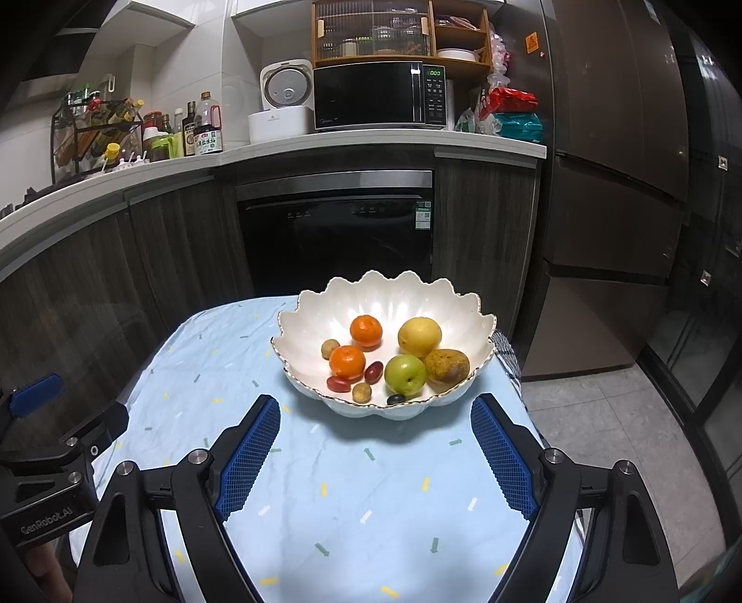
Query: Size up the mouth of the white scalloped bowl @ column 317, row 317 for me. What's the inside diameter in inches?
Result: 11
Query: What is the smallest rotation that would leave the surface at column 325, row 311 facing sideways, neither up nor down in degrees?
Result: 37
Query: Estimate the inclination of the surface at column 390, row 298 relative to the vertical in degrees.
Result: 38
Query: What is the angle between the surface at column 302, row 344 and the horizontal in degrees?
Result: 50
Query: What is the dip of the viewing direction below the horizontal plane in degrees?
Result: 29
